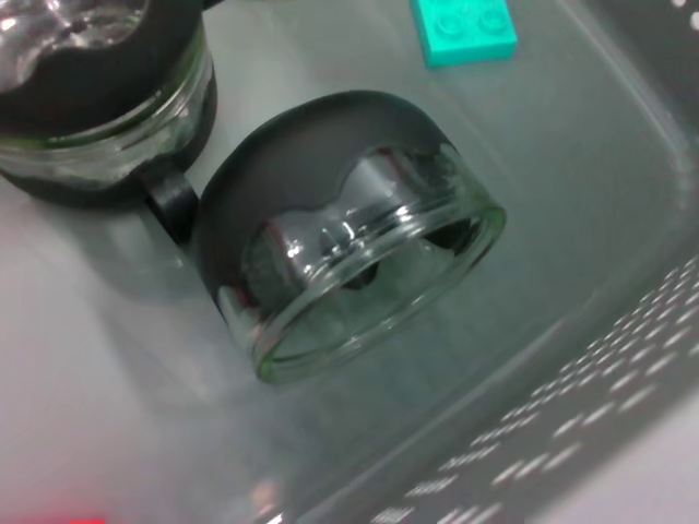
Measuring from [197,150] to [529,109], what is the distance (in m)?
0.11

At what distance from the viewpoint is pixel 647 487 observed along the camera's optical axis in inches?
1.86

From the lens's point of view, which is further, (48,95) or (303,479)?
(303,479)

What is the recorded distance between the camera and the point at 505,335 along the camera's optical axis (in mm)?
205

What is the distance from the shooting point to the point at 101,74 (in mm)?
146

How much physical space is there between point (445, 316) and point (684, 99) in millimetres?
112

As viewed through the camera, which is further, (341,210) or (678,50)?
(678,50)

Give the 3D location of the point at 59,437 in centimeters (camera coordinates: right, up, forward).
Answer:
(-8.0, -4.9, 19.1)

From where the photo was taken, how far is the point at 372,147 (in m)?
0.15

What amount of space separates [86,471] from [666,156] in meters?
0.21

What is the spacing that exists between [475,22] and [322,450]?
15.3 centimetres

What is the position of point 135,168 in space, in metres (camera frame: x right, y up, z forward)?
(-0.056, 0.026, 0.180)

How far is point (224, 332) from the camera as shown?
0.20m

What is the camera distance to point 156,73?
0.16 meters

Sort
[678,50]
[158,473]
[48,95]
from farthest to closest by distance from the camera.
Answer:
[678,50] > [158,473] > [48,95]

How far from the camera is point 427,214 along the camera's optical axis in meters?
0.15

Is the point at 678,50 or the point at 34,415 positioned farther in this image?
the point at 678,50

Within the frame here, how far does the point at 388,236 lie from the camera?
0.15 meters

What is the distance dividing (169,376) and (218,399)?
16 millimetres

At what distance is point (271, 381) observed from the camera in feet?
0.57

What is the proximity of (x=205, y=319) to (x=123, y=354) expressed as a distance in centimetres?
2.6

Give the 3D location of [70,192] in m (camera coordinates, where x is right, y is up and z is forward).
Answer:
(-0.074, 0.020, 0.184)

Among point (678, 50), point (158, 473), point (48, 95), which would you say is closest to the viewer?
point (48, 95)
